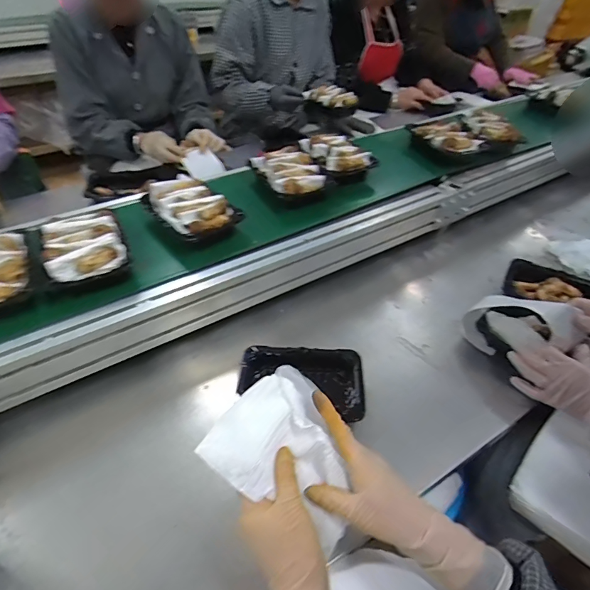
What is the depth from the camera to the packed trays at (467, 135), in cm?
99.4
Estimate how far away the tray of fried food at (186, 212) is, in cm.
73.2
